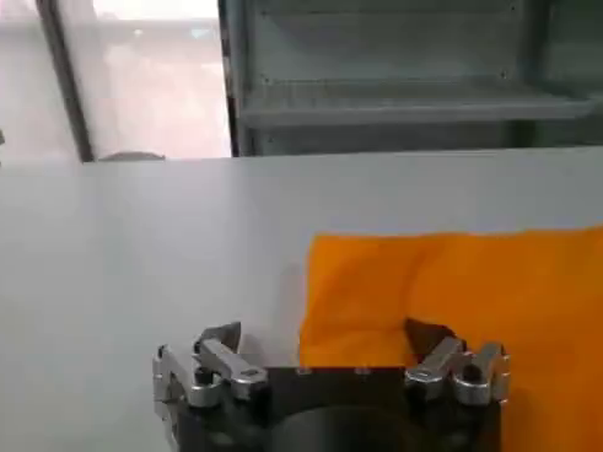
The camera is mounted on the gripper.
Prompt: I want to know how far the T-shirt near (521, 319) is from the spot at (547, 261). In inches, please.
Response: approximately 2.7 in

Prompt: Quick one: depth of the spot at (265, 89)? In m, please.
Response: approximately 1.254 m

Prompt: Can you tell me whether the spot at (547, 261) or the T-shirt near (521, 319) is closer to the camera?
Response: the T-shirt near (521, 319)

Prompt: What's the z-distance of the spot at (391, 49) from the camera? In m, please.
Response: approximately 1.299 m

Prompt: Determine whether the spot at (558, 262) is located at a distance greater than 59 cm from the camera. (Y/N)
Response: N

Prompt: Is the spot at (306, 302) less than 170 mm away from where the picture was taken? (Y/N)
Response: N

